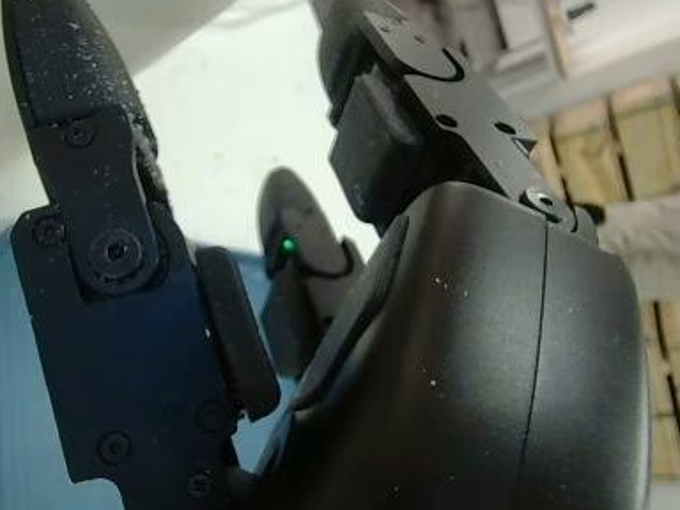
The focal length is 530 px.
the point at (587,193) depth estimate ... 3.648 meters
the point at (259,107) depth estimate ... 0.438 meters
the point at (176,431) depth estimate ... 0.070 meters
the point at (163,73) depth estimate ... 0.340 meters
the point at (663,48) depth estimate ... 3.508 meters
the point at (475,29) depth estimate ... 3.915 meters
